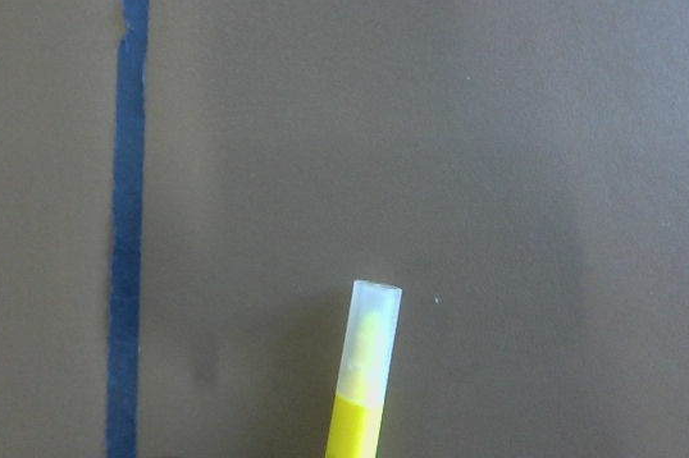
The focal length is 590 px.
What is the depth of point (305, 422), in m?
0.194
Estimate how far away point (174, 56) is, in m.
0.203
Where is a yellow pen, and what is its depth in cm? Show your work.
Location: (377, 303)
Opposite edges: (340, 368), (387, 376)
Size in pixels = sqrt((387 - 340)**2 + (376 - 368)**2) = 48 px
True size ~ 1.5 cm
Depth = focal length * true size / size in pixels = 590 * 1.5 / 48 = 18.4 cm
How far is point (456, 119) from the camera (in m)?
0.206
